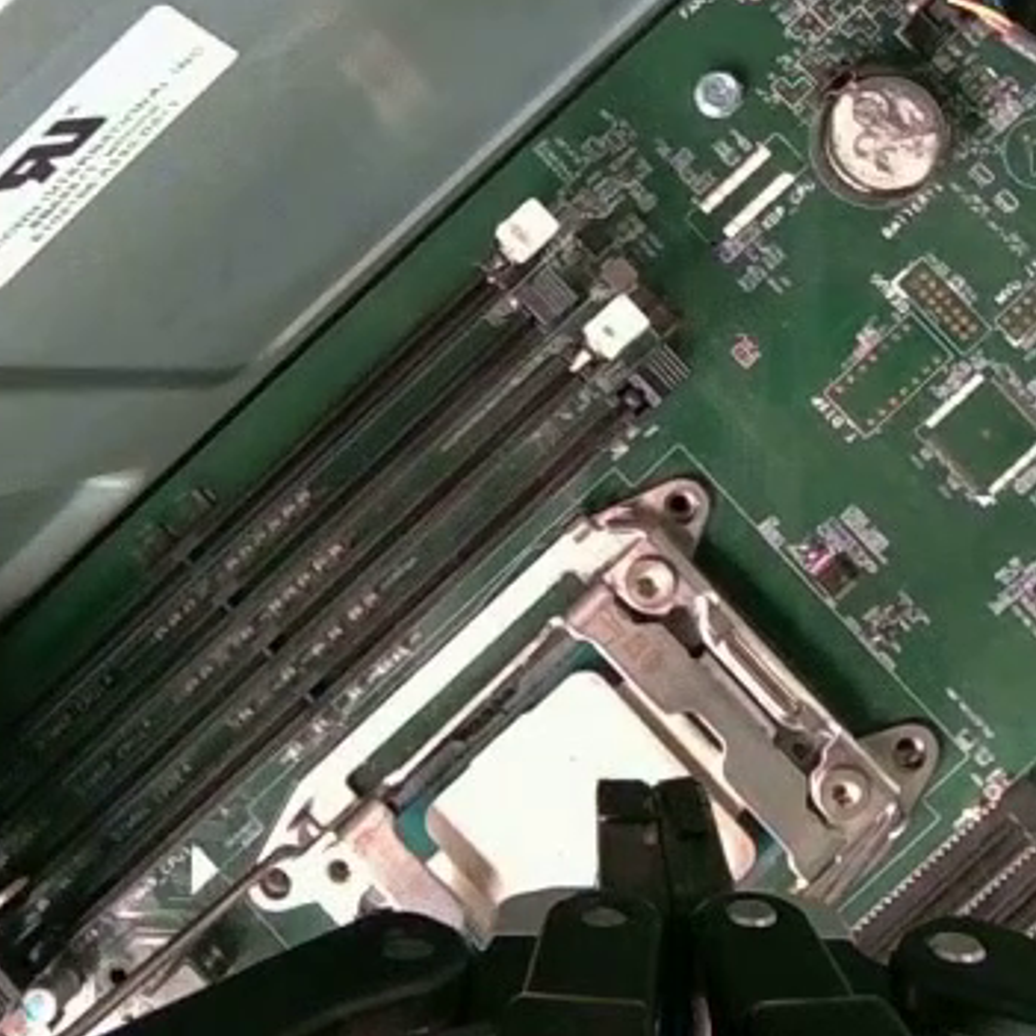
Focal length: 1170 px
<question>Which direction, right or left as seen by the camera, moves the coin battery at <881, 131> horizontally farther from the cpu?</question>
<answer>right</answer>
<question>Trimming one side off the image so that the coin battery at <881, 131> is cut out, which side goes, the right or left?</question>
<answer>right</answer>
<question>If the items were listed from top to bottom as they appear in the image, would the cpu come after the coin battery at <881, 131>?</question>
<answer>yes</answer>
